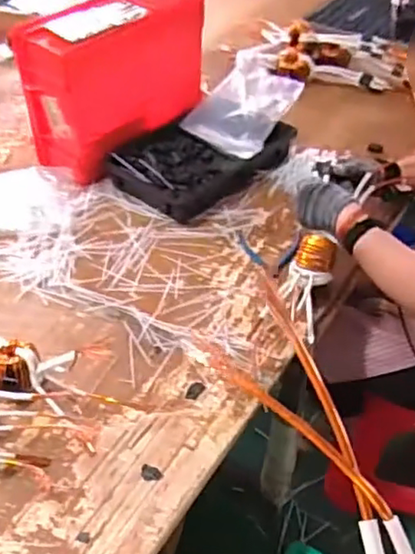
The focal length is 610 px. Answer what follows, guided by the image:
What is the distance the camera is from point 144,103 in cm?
137.3

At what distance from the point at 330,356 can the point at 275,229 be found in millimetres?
287

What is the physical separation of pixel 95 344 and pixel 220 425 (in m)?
0.264

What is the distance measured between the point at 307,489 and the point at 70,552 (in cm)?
97.8

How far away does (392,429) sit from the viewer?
1351 millimetres

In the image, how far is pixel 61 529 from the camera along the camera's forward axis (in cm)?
77.1

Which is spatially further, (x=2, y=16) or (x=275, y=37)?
(x=275, y=37)

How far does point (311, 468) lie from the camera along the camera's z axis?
1593mm

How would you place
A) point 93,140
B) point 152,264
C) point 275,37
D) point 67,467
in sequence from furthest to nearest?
point 275,37, point 93,140, point 152,264, point 67,467

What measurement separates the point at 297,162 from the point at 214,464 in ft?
2.511

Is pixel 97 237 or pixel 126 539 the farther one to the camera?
pixel 97 237

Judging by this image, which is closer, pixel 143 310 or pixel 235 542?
pixel 143 310

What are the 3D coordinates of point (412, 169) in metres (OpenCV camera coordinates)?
(0.388, -0.198, 1.235)

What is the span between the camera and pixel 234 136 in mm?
1419

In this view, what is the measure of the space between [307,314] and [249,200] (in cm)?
35.8

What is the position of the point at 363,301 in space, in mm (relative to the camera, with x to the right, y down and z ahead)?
(311, 53, 1254)

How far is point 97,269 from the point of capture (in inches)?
45.23

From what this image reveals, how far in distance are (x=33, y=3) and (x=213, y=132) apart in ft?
3.943

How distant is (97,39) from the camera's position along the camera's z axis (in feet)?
4.000

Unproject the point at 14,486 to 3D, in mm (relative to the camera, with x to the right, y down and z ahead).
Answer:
(-272, 294, 819)

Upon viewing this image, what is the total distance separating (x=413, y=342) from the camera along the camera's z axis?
1.140m

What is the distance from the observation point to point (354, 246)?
1.041m

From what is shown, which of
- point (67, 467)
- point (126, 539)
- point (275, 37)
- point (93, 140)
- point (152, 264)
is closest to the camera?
point (126, 539)
